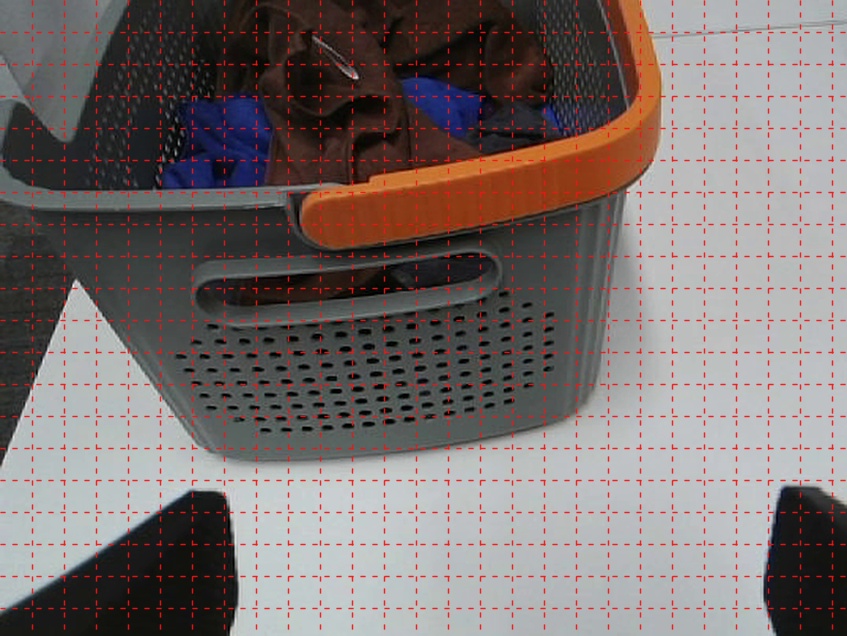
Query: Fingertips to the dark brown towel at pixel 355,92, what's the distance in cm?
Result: 37.5 centimetres
